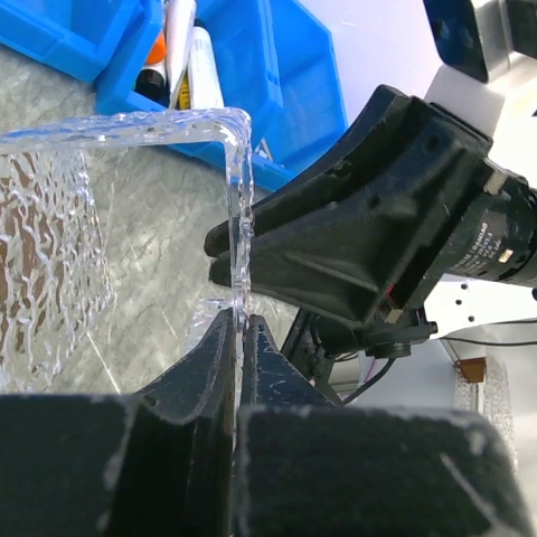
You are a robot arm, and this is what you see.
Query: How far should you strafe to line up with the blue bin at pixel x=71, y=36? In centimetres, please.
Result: left: 15.3 centimetres
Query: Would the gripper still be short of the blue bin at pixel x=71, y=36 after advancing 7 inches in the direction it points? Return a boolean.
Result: true
